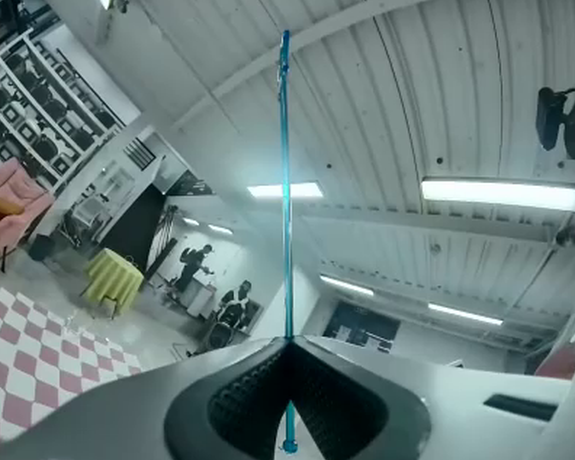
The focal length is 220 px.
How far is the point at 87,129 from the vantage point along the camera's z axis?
7.937 feet

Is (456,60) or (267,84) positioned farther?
(267,84)

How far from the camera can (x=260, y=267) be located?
491.1 cm

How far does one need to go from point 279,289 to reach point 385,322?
120.92 inches

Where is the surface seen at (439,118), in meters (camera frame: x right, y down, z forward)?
(1.154, -0.854, 1.382)

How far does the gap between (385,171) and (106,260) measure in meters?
3.166

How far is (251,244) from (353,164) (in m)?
3.845

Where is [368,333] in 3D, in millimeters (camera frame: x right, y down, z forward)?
(2107, 2677, 5206)

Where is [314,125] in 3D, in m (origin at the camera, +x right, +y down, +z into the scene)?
(0.273, -1.055, 2.087)

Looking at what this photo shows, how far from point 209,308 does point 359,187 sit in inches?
164.23

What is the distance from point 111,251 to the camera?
90.25 inches

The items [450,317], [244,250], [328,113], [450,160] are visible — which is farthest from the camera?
[244,250]

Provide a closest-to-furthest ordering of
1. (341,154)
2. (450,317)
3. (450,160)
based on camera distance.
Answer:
(450,160)
(341,154)
(450,317)

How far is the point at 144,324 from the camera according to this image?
9.546 feet

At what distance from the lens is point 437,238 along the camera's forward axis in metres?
2.415

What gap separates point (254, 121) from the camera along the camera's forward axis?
243.8cm

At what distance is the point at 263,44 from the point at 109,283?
2.847 meters

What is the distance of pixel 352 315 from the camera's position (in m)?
5.673

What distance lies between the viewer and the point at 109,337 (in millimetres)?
1819

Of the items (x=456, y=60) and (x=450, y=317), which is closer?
(x=456, y=60)

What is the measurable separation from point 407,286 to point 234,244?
434.5 cm

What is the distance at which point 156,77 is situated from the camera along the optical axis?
98.07 inches
